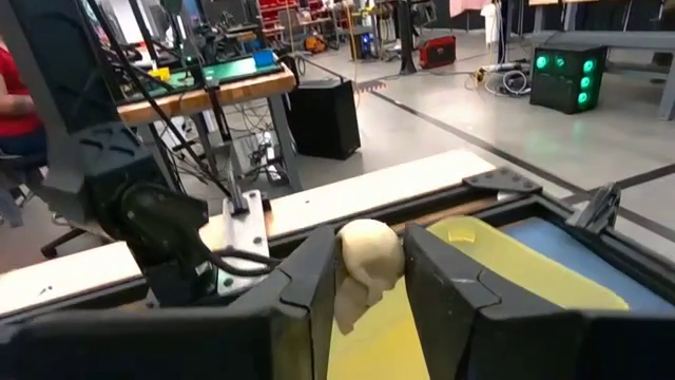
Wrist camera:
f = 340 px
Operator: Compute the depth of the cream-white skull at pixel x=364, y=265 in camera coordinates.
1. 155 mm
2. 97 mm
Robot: 2
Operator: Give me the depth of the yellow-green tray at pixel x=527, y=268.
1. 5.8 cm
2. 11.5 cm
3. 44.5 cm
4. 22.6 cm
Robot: 4
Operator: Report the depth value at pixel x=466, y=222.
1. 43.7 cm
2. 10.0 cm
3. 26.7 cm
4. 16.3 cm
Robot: 3
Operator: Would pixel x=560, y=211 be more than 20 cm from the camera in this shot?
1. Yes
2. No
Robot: 1
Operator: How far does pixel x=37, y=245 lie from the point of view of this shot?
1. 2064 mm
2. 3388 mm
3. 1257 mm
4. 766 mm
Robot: 1
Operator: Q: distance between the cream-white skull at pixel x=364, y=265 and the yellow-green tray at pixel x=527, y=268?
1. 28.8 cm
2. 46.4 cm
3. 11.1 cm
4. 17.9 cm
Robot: 4
